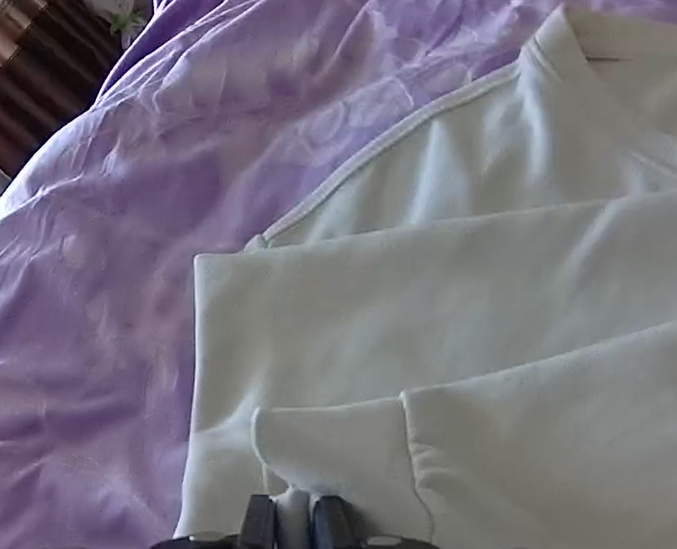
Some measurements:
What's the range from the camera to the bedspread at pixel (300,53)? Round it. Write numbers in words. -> thirty-seven centimetres
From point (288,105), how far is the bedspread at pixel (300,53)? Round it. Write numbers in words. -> four centimetres
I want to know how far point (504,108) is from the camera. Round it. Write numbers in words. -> twenty-six centimetres
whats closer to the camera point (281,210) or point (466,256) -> point (466,256)
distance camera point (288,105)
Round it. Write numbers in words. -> thirty-five centimetres
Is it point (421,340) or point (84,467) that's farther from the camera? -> point (84,467)
